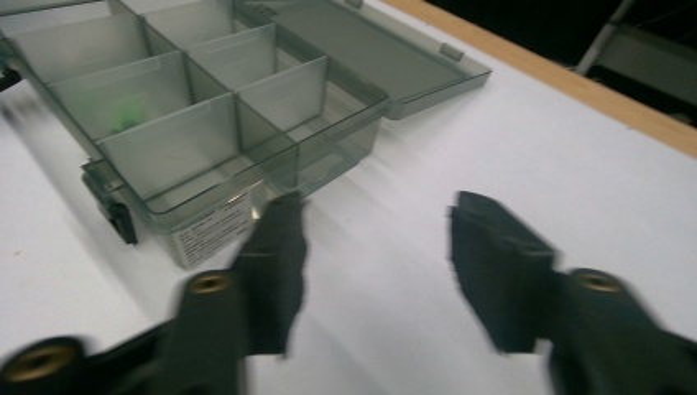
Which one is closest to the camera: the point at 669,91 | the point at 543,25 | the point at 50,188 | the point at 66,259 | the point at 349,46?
the point at 66,259

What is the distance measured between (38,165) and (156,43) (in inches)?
3.66

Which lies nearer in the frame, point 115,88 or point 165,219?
point 165,219

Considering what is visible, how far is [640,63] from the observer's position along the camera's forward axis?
4.202 feet

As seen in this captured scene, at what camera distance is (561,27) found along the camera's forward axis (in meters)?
1.689

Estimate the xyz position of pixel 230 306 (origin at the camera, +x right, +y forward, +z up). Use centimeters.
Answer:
(-1.9, 5.9, -1.8)

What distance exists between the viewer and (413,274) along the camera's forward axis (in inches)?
6.66

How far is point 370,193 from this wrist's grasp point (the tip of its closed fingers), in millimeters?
88

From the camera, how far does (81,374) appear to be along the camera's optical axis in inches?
2.02

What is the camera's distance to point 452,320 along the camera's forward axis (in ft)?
0.514

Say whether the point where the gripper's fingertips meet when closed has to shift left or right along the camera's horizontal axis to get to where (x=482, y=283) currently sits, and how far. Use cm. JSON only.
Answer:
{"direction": "right", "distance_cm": 2.2}

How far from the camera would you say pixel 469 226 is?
85 millimetres

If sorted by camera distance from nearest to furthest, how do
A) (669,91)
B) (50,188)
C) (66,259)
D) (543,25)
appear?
(66,259)
(50,188)
(669,91)
(543,25)

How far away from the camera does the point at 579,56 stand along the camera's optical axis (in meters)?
1.727

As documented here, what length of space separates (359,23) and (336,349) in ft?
0.967

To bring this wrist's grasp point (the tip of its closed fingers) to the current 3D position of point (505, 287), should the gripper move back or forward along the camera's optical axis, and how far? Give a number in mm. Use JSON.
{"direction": "back", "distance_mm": 40}

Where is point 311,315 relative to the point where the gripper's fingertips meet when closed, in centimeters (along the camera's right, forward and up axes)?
(-2.4, 3.7, -4.3)

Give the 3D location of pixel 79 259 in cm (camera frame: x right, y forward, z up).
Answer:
(-11.5, 15.2, -2.7)

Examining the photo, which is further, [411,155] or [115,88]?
[411,155]

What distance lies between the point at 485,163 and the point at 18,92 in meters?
0.291

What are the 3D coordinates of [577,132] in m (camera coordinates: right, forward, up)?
(0.172, 0.266, 0.049)

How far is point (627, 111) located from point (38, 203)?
45.0 cm

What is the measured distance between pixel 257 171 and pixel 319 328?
2.71 inches

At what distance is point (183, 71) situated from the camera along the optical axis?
20.0cm

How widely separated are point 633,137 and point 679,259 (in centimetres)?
11.4

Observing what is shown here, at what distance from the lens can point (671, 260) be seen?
19.6 cm

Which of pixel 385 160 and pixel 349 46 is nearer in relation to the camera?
pixel 385 160
